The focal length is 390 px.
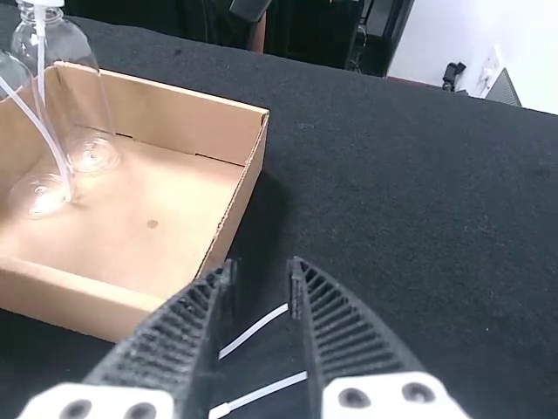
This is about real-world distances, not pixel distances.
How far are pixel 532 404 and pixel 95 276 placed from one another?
287mm

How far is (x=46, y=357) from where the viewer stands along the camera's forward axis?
0.223 m

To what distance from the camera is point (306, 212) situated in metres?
0.323

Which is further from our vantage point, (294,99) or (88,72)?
(294,99)

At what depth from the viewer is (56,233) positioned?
28.4 cm

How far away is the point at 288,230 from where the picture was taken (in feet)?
1.016

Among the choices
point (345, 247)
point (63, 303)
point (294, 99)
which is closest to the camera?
point (63, 303)

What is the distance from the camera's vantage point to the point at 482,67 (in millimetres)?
1405

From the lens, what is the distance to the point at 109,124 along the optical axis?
0.317 meters

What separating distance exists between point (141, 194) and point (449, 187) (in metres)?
0.269

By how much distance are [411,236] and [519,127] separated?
227mm

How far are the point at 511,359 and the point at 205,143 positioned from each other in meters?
0.272

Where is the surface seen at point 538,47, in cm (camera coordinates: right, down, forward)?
(67.8, -40.3, 100.9)

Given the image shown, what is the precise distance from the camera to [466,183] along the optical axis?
367 millimetres

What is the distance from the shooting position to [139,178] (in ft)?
1.065

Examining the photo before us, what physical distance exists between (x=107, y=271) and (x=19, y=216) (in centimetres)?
8.5

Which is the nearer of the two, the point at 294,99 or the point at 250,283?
the point at 250,283

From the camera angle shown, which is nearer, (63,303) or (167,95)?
(63,303)

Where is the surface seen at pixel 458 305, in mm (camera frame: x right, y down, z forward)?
(130, 71, 280)

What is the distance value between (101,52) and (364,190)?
0.340 m

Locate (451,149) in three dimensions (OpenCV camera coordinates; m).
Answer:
(0.178, -0.056, 0.397)

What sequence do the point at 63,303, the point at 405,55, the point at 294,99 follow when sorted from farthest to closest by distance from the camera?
the point at 405,55 > the point at 294,99 > the point at 63,303

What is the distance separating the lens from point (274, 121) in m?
0.401
